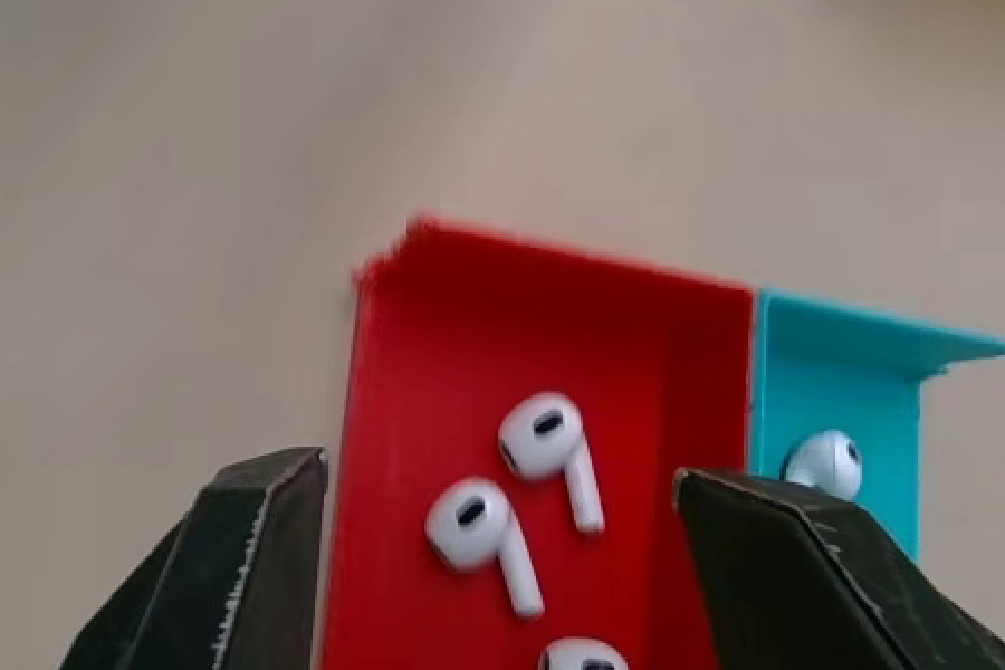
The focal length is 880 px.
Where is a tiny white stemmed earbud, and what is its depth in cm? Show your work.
Location: (474, 530)
Edge pixels: (448, 489), (532, 615)
Apparent span = sqrt((532 - 448)^2 + (615 - 489)^2) = 151 px
Actual span ≈ 3.2 cm
Depth = focal length * actual span / apparent span = 880 * 3.2 / 151 = 18.6 cm
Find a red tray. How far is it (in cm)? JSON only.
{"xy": [628, 340], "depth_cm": 20.3}
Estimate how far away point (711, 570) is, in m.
0.095
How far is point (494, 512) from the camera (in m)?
0.181
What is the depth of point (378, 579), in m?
0.181
